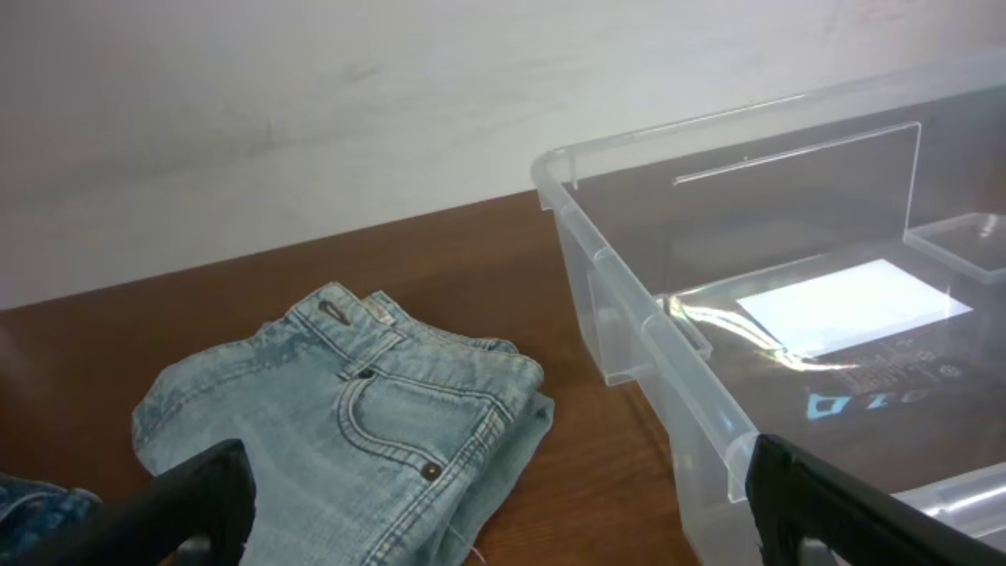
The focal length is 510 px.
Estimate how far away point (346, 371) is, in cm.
33.7
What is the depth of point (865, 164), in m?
0.378
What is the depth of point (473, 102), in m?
0.578
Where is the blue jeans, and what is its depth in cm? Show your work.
Location: (385, 411)
Endpoints: (134, 424), (549, 424)
Apparent size = 549 - 134 = 415 px
Real size ≈ 25.6 cm
Depth = focal length * real size / apparent size = 510 * 25.6 / 415 = 31.5 cm
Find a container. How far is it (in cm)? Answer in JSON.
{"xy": [780, 227], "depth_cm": 39.1}
